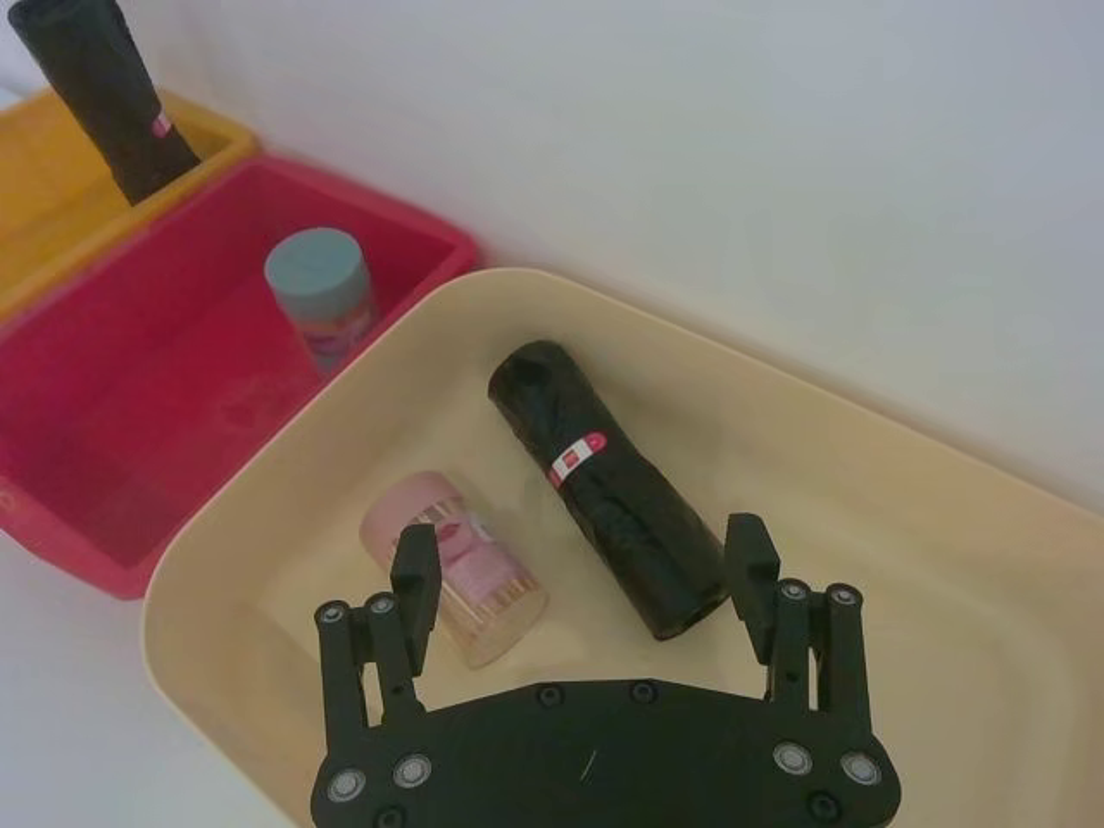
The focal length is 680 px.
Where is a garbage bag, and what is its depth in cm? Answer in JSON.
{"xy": [609, 483], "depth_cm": 31.3}
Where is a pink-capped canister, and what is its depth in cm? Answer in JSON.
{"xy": [454, 570], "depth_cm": 29.5}
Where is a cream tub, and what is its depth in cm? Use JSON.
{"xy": [966, 570], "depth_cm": 30.2}
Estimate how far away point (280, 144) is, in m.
0.432
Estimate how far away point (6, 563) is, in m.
0.336
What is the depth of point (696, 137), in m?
0.263
